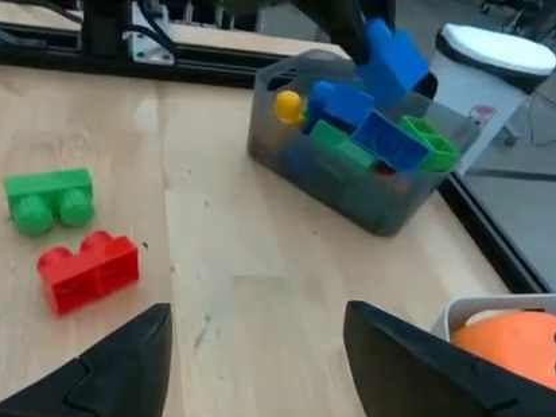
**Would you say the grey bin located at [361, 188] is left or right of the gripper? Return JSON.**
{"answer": "right"}

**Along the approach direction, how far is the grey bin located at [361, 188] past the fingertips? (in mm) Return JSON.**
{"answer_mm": 286}

